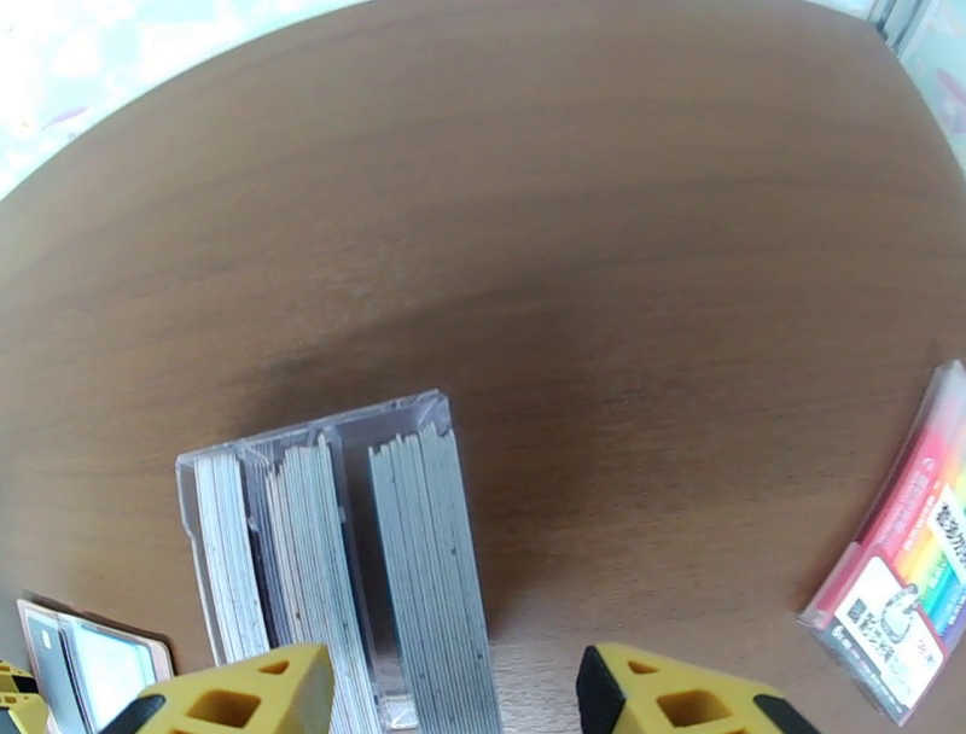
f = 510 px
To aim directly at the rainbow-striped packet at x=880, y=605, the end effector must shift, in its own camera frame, down.
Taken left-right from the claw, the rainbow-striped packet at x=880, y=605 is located sixteen centimetres to the right.
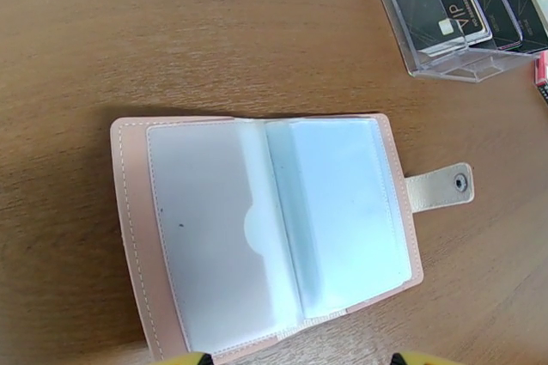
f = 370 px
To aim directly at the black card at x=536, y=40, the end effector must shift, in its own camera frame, up.
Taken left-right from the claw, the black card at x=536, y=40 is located eighteen centimetres to the right.
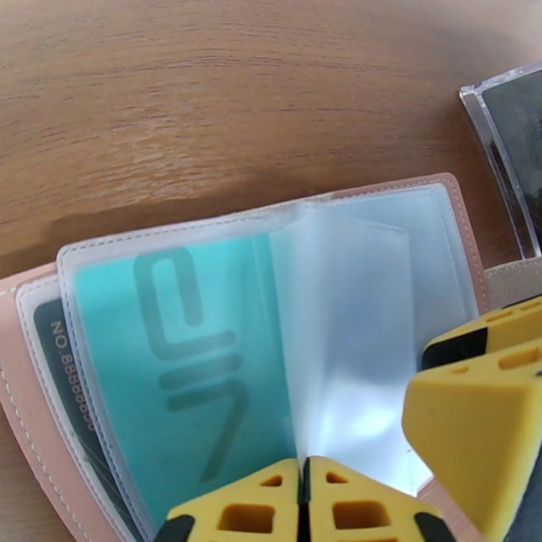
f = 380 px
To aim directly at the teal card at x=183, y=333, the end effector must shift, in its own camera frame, up.
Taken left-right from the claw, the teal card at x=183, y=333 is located three centimetres to the left.
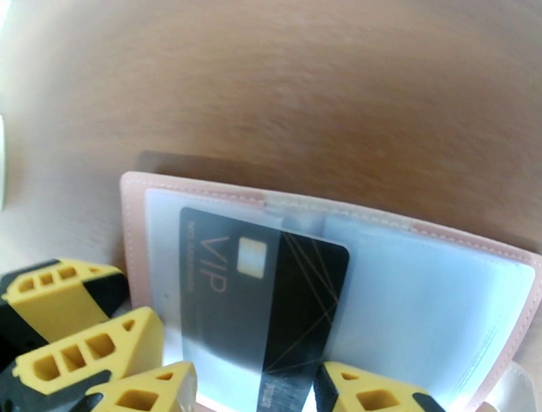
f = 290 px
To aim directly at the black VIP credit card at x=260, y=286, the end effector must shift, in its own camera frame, up.
